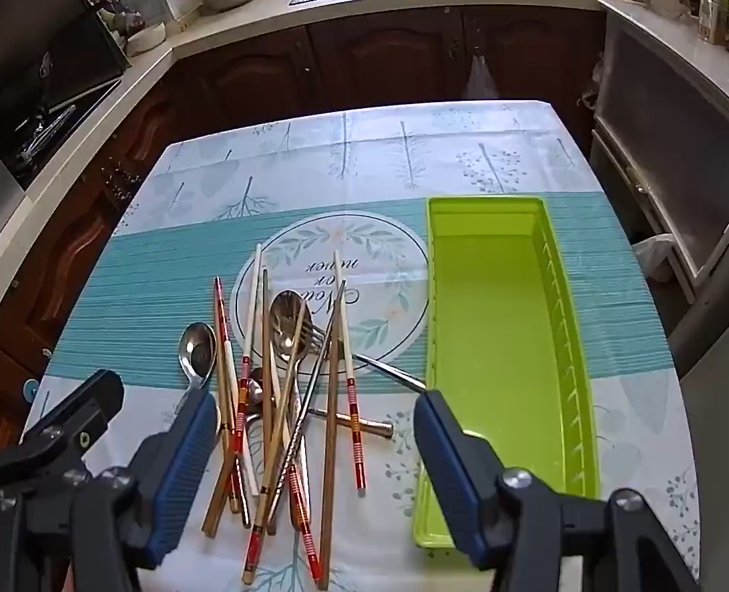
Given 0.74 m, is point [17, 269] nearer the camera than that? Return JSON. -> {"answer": true}
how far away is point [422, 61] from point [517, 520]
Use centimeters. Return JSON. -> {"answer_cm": 100.0}
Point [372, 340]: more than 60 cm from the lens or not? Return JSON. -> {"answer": false}
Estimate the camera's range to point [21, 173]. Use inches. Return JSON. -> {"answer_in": 20.1}
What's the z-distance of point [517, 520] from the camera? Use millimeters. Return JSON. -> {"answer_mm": 73}
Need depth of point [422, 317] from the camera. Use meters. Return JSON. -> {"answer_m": 0.356}
